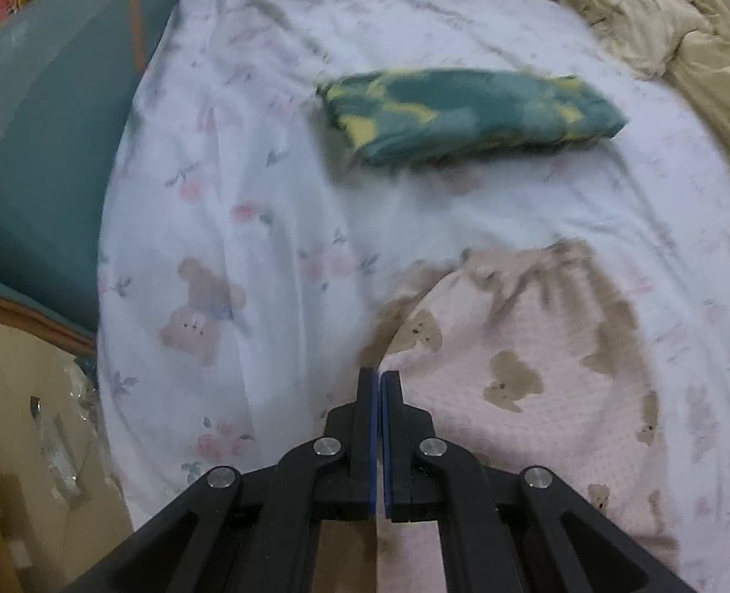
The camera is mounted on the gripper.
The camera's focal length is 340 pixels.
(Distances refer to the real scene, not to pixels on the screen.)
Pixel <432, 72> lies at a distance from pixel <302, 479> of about 0.29 meters.
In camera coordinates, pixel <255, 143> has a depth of 0.25 meters.
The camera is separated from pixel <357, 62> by 0.31 meters.
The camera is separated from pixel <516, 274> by 0.20 meters.
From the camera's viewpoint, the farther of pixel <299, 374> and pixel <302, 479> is pixel <299, 374>.
